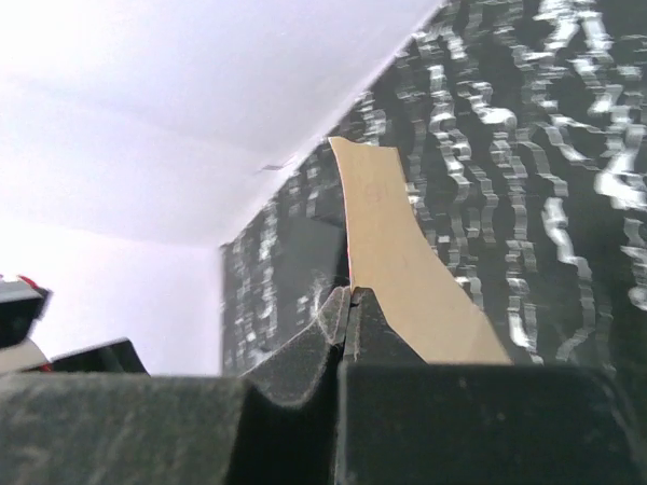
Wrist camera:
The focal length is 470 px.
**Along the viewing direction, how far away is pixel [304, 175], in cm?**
75.9 cm

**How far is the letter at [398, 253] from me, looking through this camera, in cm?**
17.8 cm

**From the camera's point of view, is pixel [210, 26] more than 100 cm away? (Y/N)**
N

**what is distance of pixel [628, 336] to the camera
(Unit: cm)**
27.2 cm

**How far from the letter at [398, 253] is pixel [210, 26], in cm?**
48.2 cm

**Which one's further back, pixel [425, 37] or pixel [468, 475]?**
pixel [425, 37]

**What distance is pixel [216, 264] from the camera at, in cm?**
113.0 cm

